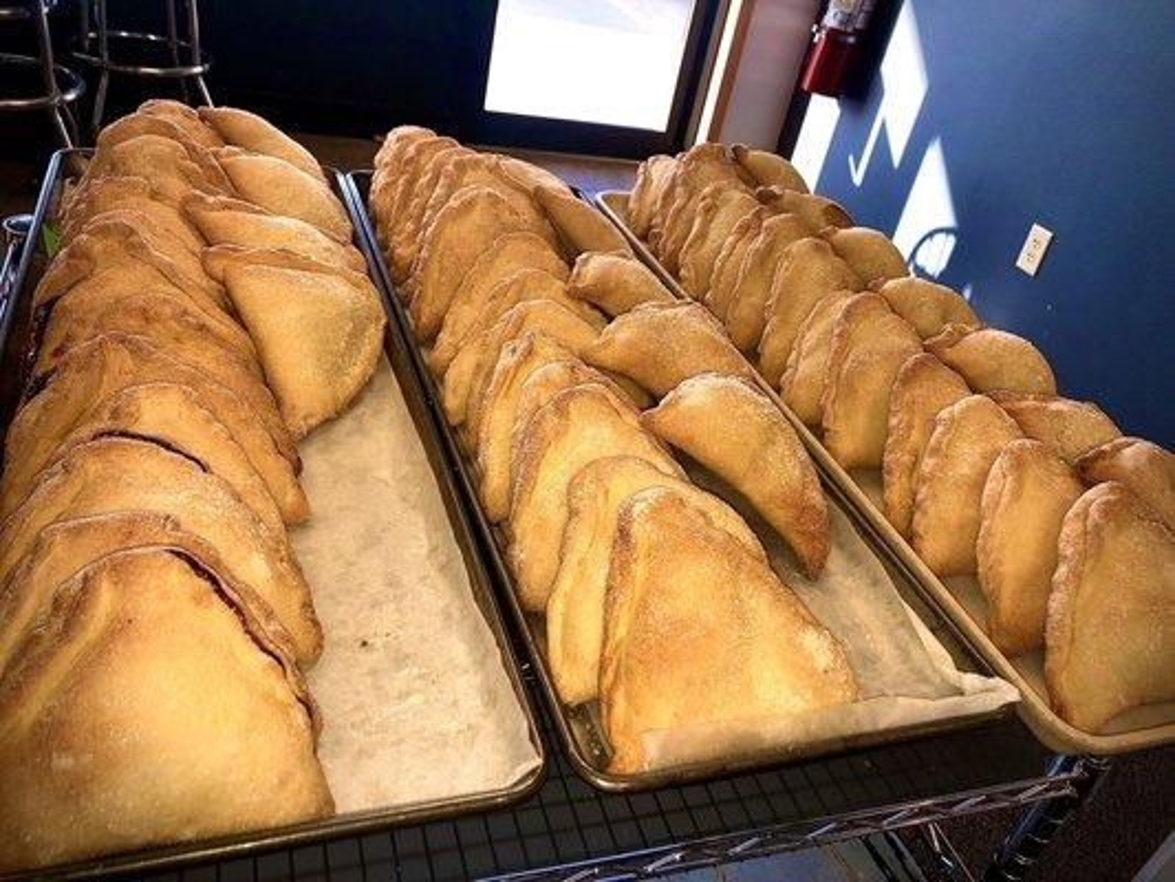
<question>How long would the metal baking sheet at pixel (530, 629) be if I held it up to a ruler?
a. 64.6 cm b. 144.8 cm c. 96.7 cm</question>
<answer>a</answer>
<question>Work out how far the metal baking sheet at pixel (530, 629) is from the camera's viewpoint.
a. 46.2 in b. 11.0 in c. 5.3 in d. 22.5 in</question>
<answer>a</answer>
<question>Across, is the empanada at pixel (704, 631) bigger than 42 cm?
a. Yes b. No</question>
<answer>b</answer>
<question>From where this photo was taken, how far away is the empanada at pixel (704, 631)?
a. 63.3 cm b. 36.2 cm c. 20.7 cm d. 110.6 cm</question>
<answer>d</answer>
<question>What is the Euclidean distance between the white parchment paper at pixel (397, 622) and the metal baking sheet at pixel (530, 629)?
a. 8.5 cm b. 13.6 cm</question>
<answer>b</answer>
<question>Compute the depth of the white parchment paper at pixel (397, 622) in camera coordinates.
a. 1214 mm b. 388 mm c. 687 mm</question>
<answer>a</answer>
